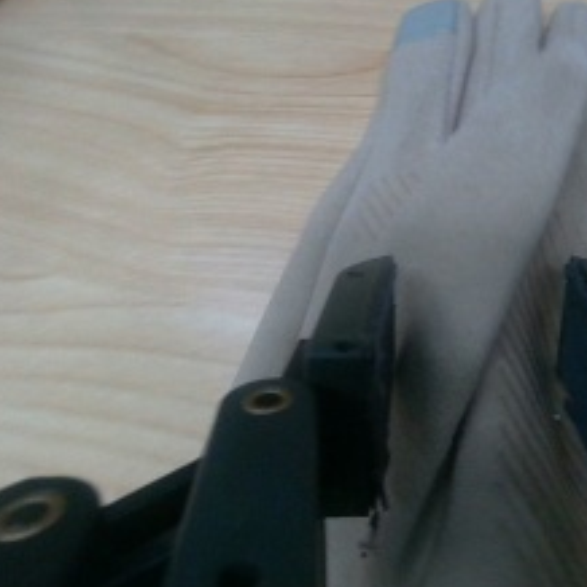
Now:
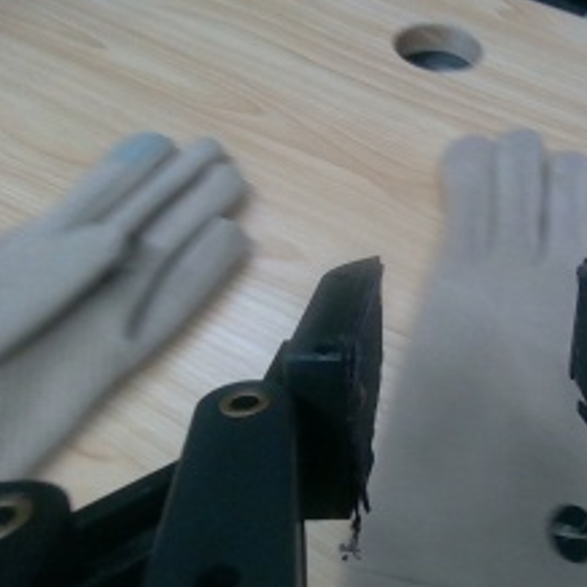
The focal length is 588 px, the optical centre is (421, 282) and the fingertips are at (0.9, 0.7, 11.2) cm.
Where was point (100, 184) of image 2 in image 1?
[429, 70]
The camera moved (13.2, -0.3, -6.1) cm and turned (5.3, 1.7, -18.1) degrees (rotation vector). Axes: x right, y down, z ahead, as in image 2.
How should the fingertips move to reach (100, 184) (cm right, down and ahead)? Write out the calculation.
Match in image 1: (429, 70)
Lens distortion: small
With the camera's turn undone = (429, 70) rotated by (-5.3, -1.7, 18.1) degrees = (467, 139)
Parallax in x = 467 - 100 = 367 px
Pixels from centre = 467 - 421 = 46 px
Depth = (focal length * move right - pixels from centre * move ahead) / parallax = (588 * 13.2 - 46 * (-6.1)) / 367 = (7761.6 - (-280.6)) / 367 = 8042.2 / 367 = 21.9 cm
Right of the camera ~ -12.1 cm
Down from the camera ~ -3.7 cm
From the fingertips = (right, down, depth) - fingertips = (-12.1, -3.7, 21.9) - (0.9, 0.7, 11.2) = (-13.0, -4.4, 10.7) cm
Between the fingers? no
